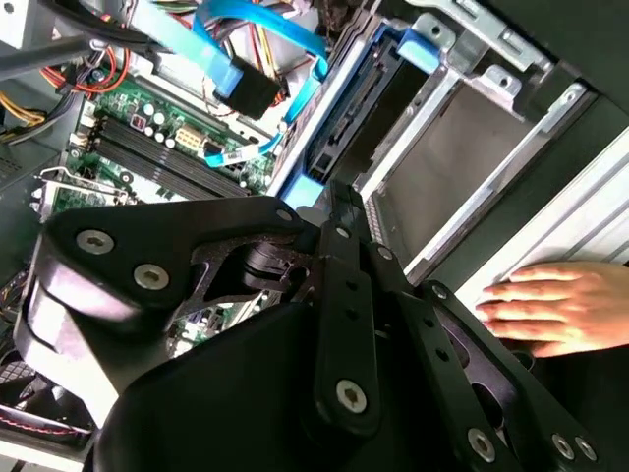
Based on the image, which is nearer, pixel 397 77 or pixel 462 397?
pixel 462 397

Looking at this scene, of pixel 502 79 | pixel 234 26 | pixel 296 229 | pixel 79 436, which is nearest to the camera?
pixel 296 229

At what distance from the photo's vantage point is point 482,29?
139mm

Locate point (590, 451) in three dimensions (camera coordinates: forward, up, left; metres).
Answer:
(0.083, -0.047, -0.060)

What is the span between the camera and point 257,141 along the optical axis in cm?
32.5

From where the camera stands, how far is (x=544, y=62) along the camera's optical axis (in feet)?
0.473

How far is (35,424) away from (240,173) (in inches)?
9.72

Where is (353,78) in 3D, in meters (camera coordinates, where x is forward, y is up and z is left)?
(0.168, 0.068, -0.017)

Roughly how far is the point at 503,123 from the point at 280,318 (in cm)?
18.4

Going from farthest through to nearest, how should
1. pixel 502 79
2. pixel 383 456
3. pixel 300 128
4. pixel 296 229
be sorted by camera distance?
pixel 300 128, pixel 502 79, pixel 296 229, pixel 383 456

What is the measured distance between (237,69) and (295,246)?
0.170 ft

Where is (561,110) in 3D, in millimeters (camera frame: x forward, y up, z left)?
(154, 49, -99)

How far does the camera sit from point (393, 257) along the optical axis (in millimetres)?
130

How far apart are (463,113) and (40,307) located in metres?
0.266

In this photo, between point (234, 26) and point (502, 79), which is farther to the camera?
point (234, 26)

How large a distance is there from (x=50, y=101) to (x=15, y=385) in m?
0.231

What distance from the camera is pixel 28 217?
335 millimetres

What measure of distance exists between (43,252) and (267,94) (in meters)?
0.074

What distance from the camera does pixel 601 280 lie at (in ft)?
1.229

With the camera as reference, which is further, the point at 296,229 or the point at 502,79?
the point at 502,79

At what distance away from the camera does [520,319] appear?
0.400 meters

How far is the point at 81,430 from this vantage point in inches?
11.69

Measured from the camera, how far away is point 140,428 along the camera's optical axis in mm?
53
